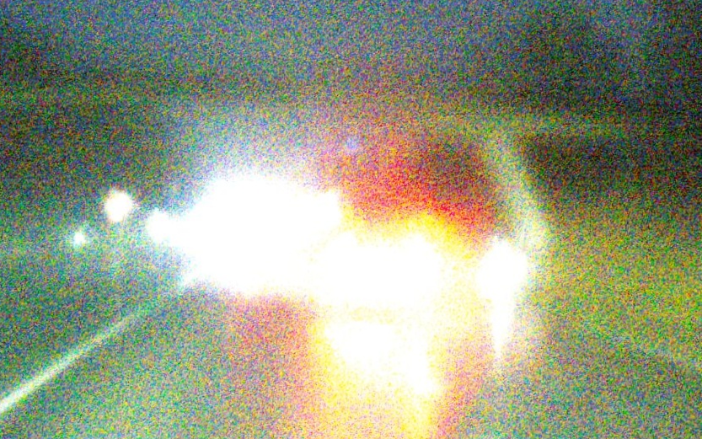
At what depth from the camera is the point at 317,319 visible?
21518mm

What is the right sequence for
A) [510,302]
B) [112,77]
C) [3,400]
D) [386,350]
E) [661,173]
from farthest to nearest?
[112,77] → [661,173] → [510,302] → [386,350] → [3,400]

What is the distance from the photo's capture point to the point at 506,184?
47022 mm

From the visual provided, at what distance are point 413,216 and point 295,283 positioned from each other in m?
2.13

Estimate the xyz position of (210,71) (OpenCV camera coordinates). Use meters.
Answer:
(-4.61, -4.64, 44.48)

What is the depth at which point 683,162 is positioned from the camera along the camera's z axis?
35542mm

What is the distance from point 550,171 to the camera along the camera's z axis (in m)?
57.1

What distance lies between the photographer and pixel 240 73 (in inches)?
1749

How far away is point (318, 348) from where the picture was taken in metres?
21.5

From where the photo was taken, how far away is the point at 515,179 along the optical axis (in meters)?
47.0

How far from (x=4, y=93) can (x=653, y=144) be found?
850 inches

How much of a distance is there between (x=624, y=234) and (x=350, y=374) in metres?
22.0

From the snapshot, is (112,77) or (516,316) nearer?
(516,316)

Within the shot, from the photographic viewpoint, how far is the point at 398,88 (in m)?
44.8

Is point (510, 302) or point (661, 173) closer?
point (510, 302)

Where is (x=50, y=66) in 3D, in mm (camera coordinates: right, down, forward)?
(-9809, -4762, 44170)

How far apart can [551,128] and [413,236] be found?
26273 millimetres

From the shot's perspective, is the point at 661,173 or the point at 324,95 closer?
the point at 661,173

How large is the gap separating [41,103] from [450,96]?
13.8 m

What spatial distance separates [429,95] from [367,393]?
79.4 feet

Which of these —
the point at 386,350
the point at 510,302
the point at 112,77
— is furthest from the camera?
the point at 112,77

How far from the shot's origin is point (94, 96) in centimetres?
4598

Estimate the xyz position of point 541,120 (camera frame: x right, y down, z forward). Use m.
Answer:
(6.53, -3.26, 46.89)
